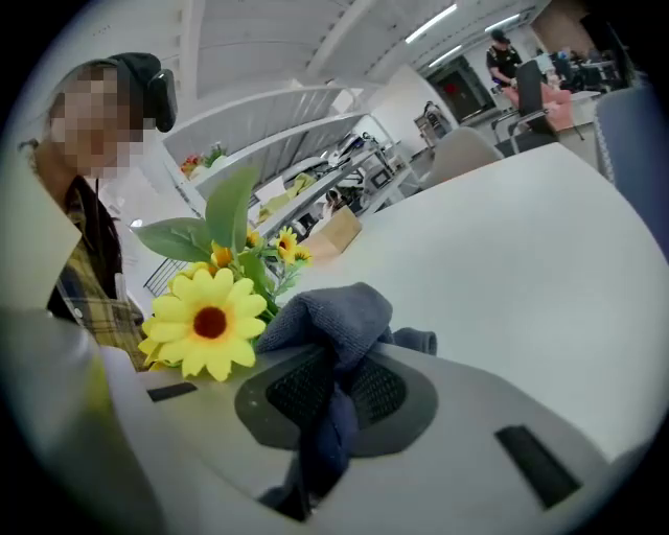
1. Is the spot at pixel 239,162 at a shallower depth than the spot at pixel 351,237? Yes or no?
No
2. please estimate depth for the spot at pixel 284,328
85 mm
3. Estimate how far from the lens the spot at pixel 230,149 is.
1056 mm
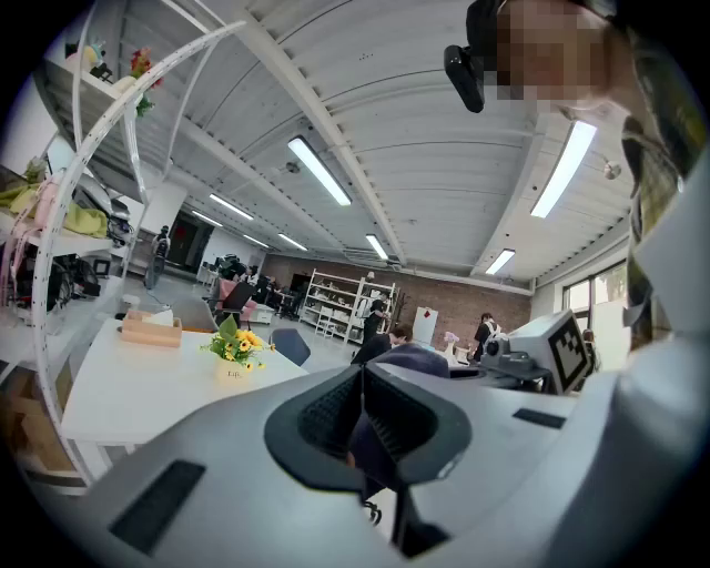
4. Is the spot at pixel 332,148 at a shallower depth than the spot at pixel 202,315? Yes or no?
No
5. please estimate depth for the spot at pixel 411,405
65 mm
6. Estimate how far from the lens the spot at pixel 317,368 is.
2605 mm
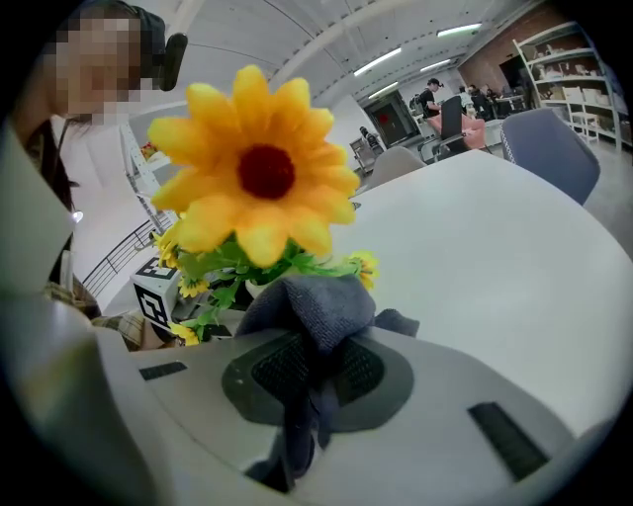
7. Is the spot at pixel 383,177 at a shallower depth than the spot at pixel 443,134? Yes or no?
Yes
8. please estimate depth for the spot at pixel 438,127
1583 mm
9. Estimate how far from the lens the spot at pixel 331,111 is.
3980 mm
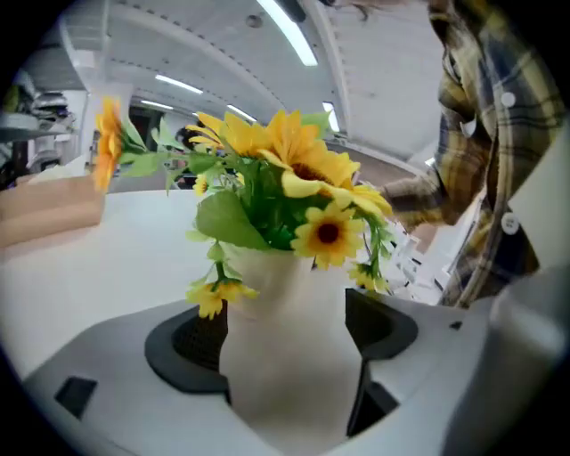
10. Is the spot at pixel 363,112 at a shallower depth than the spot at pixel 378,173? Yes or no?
Yes
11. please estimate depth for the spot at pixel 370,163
3632 mm
